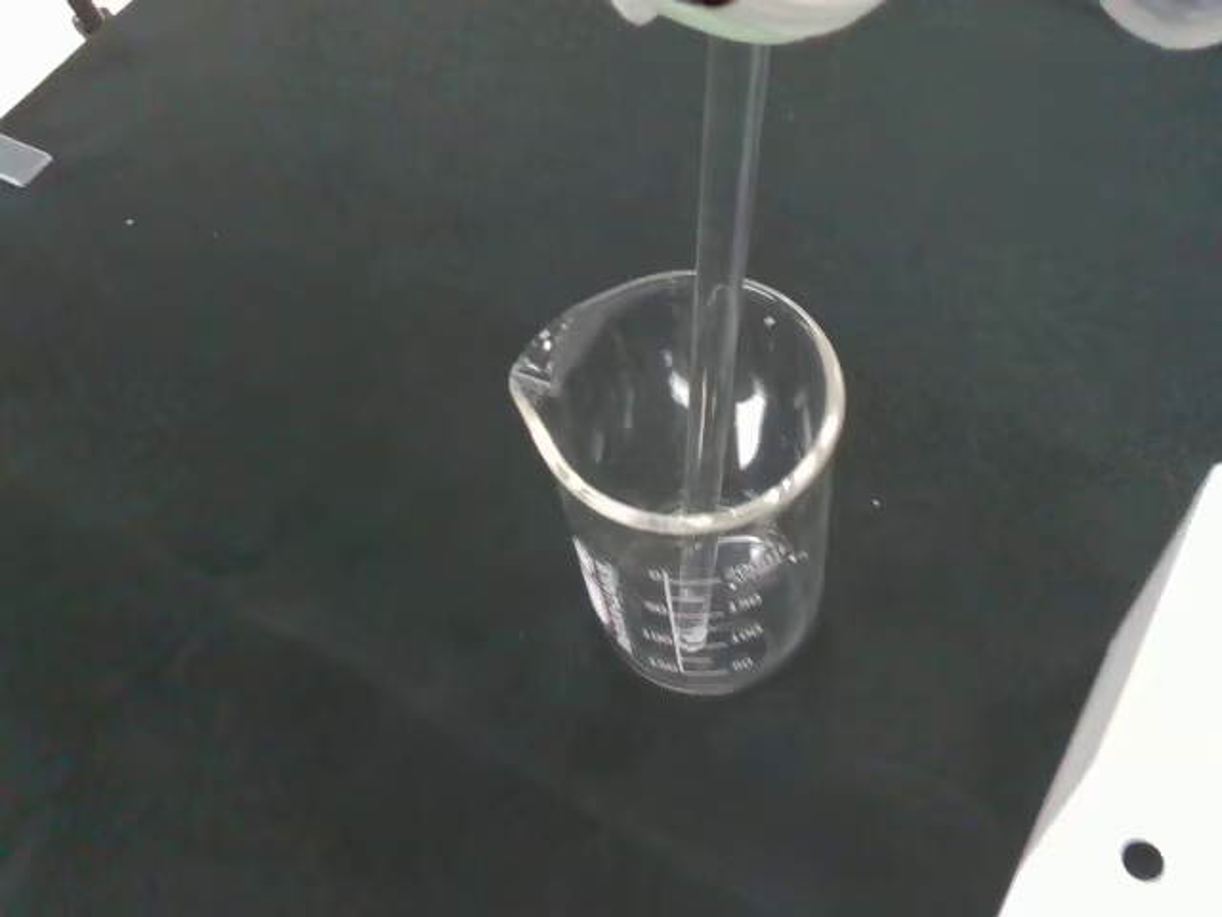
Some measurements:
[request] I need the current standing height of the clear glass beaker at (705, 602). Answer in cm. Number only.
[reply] 9.9
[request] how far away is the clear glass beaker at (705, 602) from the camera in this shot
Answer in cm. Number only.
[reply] 26.5
